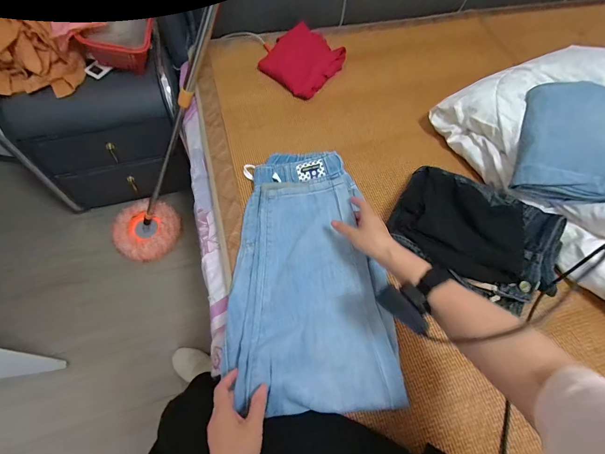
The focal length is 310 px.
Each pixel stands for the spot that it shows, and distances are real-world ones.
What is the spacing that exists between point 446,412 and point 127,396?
98.7 centimetres

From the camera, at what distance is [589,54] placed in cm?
66.1

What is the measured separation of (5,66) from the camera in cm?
76.9

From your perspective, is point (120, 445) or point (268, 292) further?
point (120, 445)

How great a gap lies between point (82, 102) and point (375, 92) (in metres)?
0.78

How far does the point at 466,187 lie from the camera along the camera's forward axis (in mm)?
567

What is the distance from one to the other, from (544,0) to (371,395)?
139.1cm

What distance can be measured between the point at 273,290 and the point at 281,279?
22 millimetres

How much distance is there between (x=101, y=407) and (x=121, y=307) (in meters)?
0.30

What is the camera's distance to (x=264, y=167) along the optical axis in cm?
61.0

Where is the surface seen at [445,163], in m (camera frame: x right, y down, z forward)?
(0.308, -0.137, 0.674)

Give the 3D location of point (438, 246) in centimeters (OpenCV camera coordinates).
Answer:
(22.8, 3.2, 52.4)

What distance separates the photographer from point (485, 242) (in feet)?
1.72

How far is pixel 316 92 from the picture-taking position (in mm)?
758

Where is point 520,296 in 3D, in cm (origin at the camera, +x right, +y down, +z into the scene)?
(34.0, 10.9, 48.9)

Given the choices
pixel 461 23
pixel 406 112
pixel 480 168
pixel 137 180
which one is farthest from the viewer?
pixel 137 180

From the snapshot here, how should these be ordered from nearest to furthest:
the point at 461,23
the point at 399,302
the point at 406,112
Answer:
1. the point at 399,302
2. the point at 406,112
3. the point at 461,23

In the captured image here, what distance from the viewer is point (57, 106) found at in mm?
813

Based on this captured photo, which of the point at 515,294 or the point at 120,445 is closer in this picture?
the point at 515,294

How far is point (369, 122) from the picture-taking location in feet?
2.40

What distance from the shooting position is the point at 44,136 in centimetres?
83.2

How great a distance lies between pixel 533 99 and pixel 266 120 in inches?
21.61
